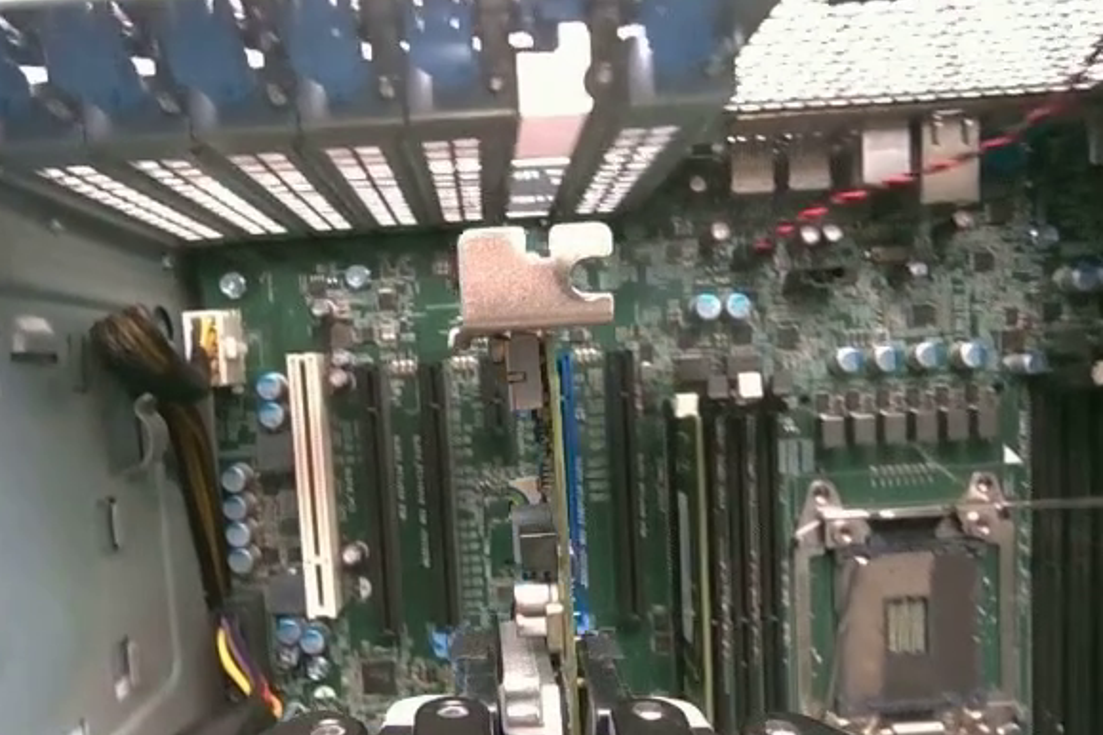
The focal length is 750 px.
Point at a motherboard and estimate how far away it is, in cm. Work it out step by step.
Pixel: (780, 459)
Opposite edges: (227, 497), (1032, 450)
Size in pixels = sqrt((1032 - 227)^2 + (497 - 450)^2) = 806 px
Physical size: about 27.3 cm
Depth = focal length * physical size / size in pixels = 750 * 27.3 / 806 = 25.4 cm
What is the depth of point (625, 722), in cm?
10.5
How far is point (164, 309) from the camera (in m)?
0.24
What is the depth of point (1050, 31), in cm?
16.7
